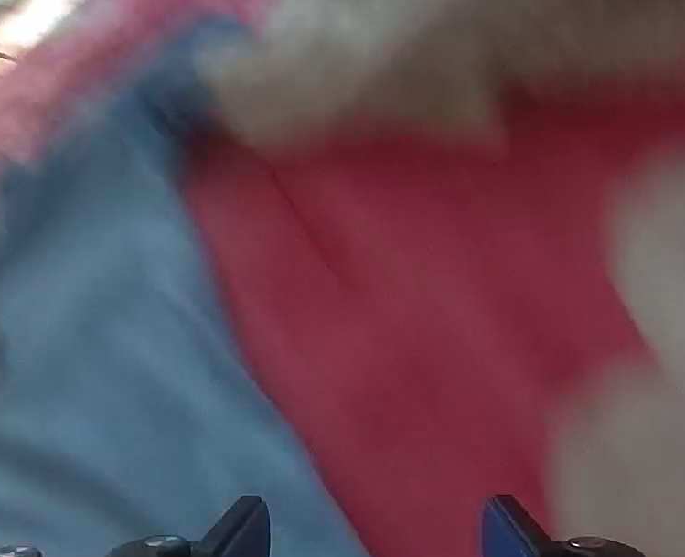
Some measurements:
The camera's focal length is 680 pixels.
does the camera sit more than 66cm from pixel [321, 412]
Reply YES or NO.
NO
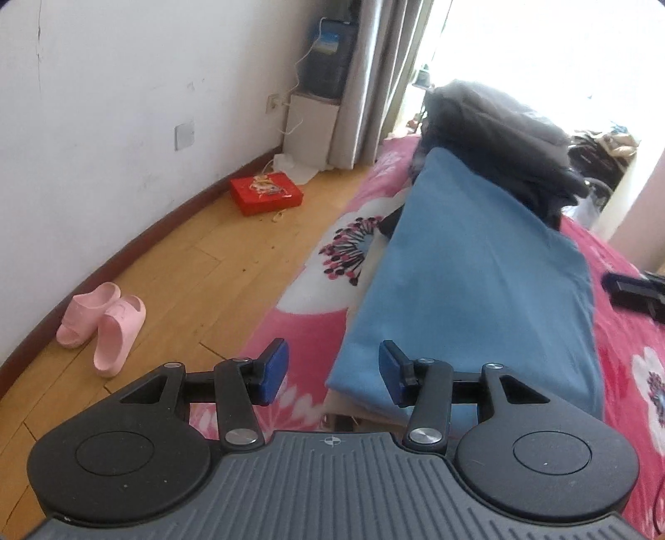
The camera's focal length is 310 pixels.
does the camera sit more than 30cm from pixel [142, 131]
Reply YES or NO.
YES
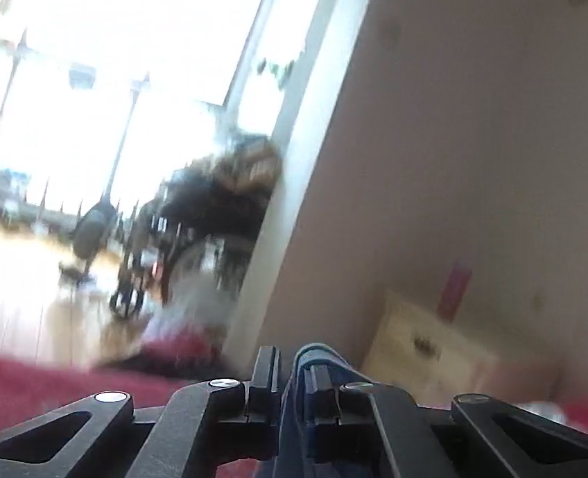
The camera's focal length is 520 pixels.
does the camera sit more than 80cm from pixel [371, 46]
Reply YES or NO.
YES
